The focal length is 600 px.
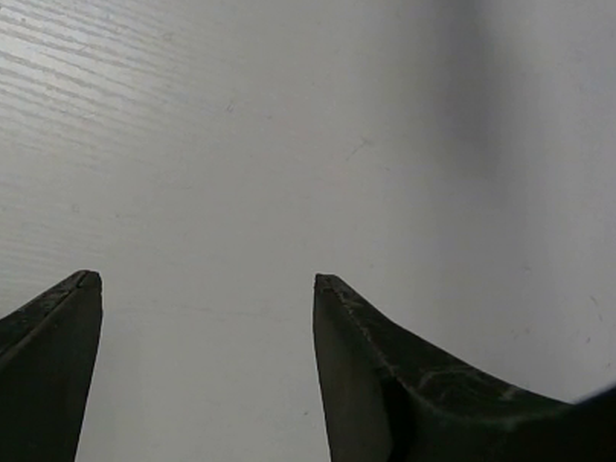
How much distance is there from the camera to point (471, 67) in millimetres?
436

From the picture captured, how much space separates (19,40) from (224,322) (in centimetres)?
17.7

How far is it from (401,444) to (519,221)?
1.463 ft

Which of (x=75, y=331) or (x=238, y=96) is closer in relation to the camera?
(x=75, y=331)

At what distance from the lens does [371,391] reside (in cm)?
8.8

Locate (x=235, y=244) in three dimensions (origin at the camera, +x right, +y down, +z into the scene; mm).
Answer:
(-40, 7, 327)

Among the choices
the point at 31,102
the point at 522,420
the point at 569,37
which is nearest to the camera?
the point at 522,420

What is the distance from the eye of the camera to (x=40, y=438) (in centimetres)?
9.8

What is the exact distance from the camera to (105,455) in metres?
0.292

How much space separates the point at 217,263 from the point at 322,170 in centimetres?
8.8

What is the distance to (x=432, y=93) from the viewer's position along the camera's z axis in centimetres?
41.3

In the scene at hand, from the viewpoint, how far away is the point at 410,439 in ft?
0.231

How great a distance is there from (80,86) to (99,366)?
0.444 ft

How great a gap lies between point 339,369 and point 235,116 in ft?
0.747

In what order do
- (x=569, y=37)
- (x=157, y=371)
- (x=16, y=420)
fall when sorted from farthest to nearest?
(x=569, y=37)
(x=157, y=371)
(x=16, y=420)

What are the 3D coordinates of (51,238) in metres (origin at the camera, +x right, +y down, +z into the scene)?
(-0.118, 0.004, 0.263)

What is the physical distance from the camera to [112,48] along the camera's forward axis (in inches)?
10.67

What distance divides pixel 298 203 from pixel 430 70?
139 mm

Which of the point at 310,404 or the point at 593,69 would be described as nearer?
the point at 310,404

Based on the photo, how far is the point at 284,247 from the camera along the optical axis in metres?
0.349

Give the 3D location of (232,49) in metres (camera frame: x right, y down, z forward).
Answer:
(-0.040, -0.096, 0.312)

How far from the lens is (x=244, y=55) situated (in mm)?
318

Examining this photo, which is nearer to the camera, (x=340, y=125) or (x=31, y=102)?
(x=31, y=102)
